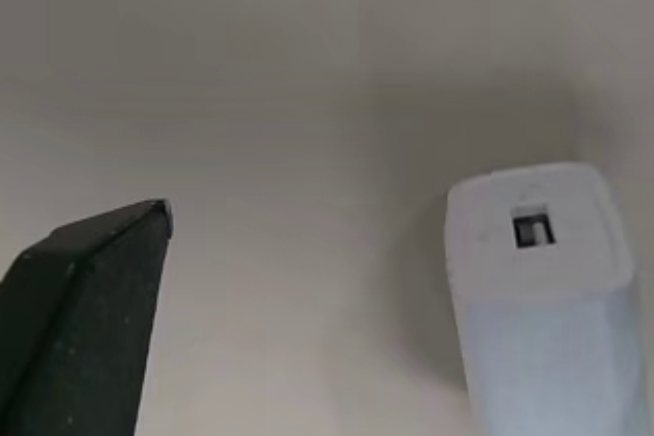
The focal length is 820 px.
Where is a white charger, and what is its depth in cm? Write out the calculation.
Pixel: (551, 368)
Opposite edges: (470, 391), (645, 366)
Apparent size = √((645 − 470)² + (391 − 366)²) = 177 px
True size ≈ 2.2 cm
Distance = focal length × true size ÷ apparent size = 820 × 2.2 ÷ 177 = 10.2 cm
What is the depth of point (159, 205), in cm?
10.0
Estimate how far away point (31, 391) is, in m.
0.062
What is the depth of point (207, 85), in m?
0.120
